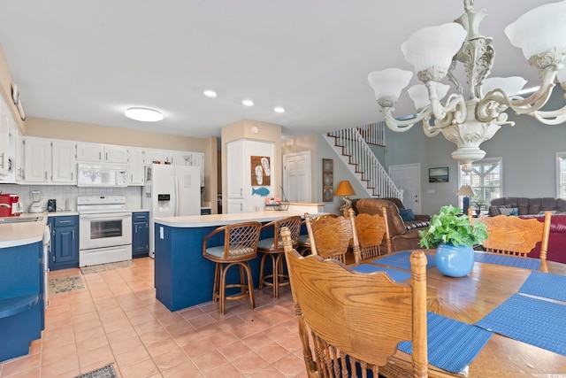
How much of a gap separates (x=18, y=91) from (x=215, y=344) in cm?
368

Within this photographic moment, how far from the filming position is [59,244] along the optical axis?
4.32 metres

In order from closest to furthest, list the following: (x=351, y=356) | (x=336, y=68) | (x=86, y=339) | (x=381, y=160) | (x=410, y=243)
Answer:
1. (x=351, y=356)
2. (x=86, y=339)
3. (x=336, y=68)
4. (x=410, y=243)
5. (x=381, y=160)

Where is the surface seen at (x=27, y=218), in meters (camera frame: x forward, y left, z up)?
(3.42, 3.17, -0.36)

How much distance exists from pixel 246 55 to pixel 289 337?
2.50m

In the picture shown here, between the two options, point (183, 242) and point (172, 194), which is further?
point (172, 194)

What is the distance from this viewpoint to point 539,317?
0.95 m

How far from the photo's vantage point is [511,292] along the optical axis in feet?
3.90

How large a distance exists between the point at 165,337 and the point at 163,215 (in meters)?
3.21

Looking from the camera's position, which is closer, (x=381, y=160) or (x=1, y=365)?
(x=1, y=365)

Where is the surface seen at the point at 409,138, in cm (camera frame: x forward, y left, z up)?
(834, -381, 152)

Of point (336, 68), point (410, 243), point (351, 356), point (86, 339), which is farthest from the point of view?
point (410, 243)

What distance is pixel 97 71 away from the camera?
2.83 metres

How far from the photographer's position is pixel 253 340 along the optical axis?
2.22 m

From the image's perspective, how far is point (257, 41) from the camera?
2.32 meters

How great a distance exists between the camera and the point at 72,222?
14.5 ft

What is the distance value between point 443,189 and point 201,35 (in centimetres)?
736

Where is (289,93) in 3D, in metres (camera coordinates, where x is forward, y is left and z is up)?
(3.52, -0.08, 1.22)

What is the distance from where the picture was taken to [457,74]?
9.75 ft

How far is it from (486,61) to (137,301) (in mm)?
3753

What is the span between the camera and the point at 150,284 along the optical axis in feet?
12.0

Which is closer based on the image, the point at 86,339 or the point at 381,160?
the point at 86,339

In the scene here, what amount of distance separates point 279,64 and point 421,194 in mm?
6748
